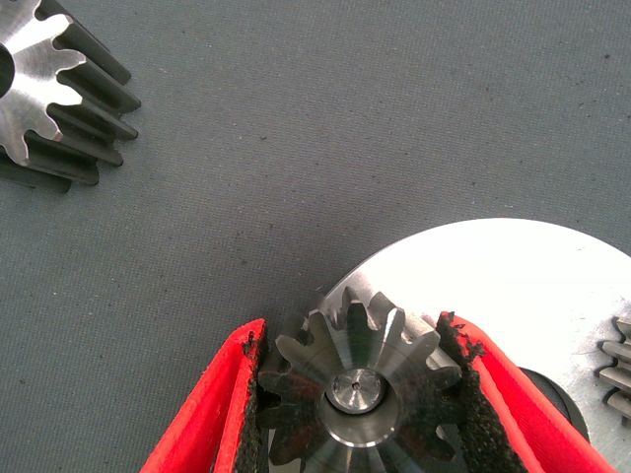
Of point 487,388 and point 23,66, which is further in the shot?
point 23,66

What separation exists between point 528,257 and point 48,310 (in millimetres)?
149

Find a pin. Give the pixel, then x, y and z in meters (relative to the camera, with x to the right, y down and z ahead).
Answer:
(353, 392), at (0.007, 0.034, 0.078)

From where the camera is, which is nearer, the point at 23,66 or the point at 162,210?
the point at 23,66

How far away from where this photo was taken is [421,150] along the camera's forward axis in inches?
4.72

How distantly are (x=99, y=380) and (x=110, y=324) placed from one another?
1.8cm

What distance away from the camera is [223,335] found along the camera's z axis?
118 millimetres

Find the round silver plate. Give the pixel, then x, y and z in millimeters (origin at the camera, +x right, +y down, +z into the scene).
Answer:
(492, 286), at (50, 16, 110)

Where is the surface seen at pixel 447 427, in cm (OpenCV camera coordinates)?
(2.7, 4.3, 8.1)

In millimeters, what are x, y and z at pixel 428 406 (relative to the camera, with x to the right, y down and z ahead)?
(21, 35, 74)

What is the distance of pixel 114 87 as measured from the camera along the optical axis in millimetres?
106

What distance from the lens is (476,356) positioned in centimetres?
7.8

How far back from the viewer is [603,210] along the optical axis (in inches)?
4.71

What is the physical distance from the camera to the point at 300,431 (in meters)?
0.07

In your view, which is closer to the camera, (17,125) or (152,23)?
(17,125)

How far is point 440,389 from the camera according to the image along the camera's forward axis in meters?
0.07

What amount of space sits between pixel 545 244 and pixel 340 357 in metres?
0.07

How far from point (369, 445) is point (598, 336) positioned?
8.0 cm

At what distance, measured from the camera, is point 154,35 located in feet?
0.40
